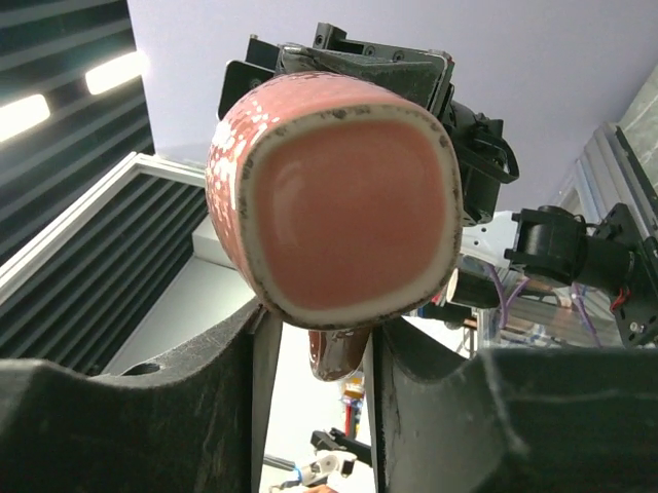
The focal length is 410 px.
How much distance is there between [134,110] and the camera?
327.7 centimetres

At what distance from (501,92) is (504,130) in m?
0.071

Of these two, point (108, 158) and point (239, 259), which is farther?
point (108, 158)

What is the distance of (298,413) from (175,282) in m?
1.696

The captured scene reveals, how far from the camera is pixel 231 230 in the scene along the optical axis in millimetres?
79

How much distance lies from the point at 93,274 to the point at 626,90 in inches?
143.97

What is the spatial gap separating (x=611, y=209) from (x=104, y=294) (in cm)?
373.4

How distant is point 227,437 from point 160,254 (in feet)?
13.064

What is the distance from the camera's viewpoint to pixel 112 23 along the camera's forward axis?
280.8 cm

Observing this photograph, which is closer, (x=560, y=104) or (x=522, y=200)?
(x=560, y=104)

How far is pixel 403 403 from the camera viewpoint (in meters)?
0.067

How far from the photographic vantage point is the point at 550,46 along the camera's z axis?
23.78 inches

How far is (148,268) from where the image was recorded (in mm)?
3655

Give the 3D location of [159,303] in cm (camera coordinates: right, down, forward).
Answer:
(-160.5, 54.4, 365.1)

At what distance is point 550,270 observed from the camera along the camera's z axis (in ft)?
1.552

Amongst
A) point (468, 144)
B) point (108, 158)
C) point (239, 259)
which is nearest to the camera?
point (239, 259)

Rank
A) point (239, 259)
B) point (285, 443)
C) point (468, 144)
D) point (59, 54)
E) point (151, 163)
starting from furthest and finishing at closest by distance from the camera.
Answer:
point (285, 443) → point (59, 54) → point (151, 163) → point (468, 144) → point (239, 259)

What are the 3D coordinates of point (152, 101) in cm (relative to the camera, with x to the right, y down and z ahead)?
(-39.1, -30.3, 85.2)

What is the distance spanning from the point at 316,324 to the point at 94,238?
3706 millimetres

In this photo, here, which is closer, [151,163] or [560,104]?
[560,104]

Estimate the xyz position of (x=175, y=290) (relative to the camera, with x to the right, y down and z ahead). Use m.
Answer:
(-1.493, 0.431, 3.727)

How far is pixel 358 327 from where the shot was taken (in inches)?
3.40

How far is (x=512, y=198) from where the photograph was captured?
2.627ft
